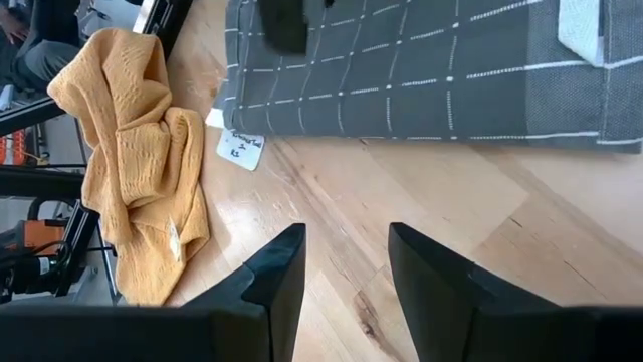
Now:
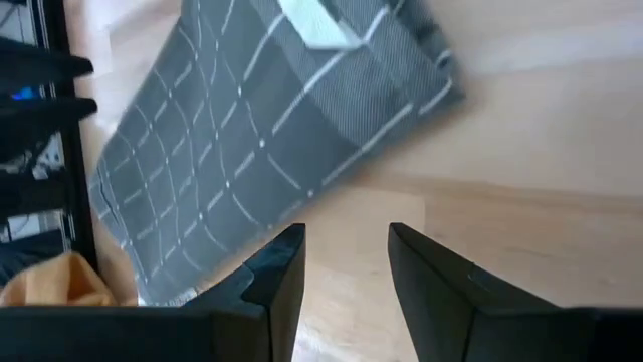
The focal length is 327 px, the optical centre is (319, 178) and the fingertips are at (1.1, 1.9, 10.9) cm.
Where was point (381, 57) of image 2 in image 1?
[610, 87]
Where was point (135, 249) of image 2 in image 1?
[245, 78]
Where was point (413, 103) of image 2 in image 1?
[602, 133]
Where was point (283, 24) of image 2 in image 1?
[550, 4]
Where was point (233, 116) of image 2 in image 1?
[431, 38]
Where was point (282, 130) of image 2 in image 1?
[478, 82]
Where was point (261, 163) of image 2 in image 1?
[437, 92]
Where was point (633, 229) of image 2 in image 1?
out of view
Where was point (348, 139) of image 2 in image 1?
[526, 123]
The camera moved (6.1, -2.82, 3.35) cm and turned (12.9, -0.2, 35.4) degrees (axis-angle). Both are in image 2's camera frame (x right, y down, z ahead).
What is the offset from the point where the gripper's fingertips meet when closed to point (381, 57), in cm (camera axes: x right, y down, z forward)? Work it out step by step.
In image 1: (610, 87)
Lens distortion: small
Without the rotation = (610, 87) rotated by (-12.9, 0.2, -35.4) degrees = (510, 21)
Disparity in x = 510 - 381 = 129 px
Pixels from centre = 510 - 319 = 191 px
Depth = (focal length * move right - pixels from centre * move ahead) / disparity = (327 * 6.1 - 191 * 3.35) / 129 = (1994.7 - 639.85) / 129 = 1354.85 / 129 = 10.5 cm
Right of the camera = (x - centre x) * depth / focal length = (381 - 319) * 10.5 / 327 = 2.0 cm
Down from the camera = (y - centre y) * depth / focal length = (57 - 178) * 10.5 / 327 = -3.9 cm
From the fingertips = (right, down, depth) - fingertips = (2.0, -3.9, 10.5) - (1.1, 1.9, 10.9) = (0.9, -5.8, -0.4) cm
Would closing now pinch that exact spot? no
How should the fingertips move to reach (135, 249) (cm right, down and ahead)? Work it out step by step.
In image 1: (245, 78)
Lens distortion: small
Without the rotation = (245, 78) rotated by (-12.9, 0.2, -35.4) degrees = (227, 209)
Disparity in x = 227 - 135 = 92 px
Pixels from centre = 227 - 319 = -92 px
Depth = (focal length * move right - pixels from centre * move ahead) / disparity = (327 * 6.1 - (-92) * 3.35) / 92 = (1994.7 - (-308.2)) / 92 = 2302.9 / 92 = 25.0 cm
Right of the camera ≈ -14.3 cm
Down from the camera ≈ 5.5 cm
From the fingertips = (right, down, depth) - fingertips = (-14.3, 5.5, 25.0) - (1.1, 1.9, 10.9) = (-15.4, 3.6, 14.1) cm
Would closing now pinch that exact spot? no
